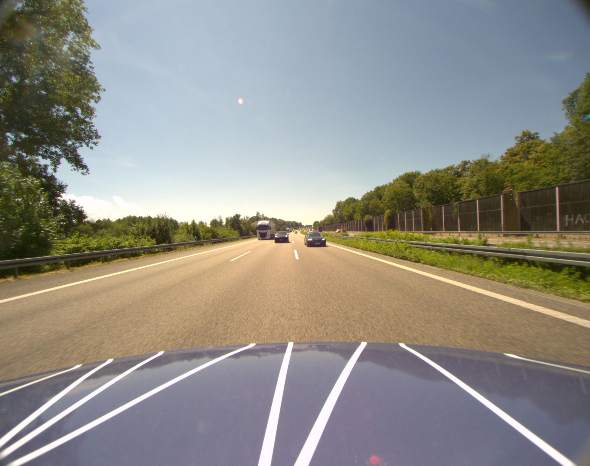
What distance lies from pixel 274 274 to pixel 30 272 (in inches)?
486

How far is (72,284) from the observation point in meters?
7.49

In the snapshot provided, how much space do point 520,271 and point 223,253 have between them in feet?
54.7

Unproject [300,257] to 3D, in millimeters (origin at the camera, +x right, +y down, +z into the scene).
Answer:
(348, 1539, 13792)

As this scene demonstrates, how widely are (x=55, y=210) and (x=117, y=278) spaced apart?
27.0 metres

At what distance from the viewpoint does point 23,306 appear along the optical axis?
525cm

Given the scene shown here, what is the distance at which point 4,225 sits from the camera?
9608mm

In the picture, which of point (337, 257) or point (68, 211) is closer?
point (337, 257)

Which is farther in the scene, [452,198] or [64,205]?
[452,198]

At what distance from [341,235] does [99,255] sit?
2426 centimetres

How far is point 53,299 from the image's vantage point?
575 cm

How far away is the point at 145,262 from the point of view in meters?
12.9

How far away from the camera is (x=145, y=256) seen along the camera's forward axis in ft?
56.0

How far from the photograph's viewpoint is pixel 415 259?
9.89 m

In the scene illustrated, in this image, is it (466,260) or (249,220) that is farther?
(249,220)

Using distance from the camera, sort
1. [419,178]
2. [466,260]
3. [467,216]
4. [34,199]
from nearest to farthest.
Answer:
1. [466,260]
2. [34,199]
3. [467,216]
4. [419,178]

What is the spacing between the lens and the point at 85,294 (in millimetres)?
6265

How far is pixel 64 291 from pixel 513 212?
40.1 meters

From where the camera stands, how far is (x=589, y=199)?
66.0ft

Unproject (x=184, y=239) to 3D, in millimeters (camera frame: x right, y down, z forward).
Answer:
(-13067, 826, 25143)

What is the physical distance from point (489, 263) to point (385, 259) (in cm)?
442

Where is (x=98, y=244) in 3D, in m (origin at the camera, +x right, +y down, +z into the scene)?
(-12.58, 0.73, 13.58)

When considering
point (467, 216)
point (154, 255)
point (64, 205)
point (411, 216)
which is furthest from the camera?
point (411, 216)
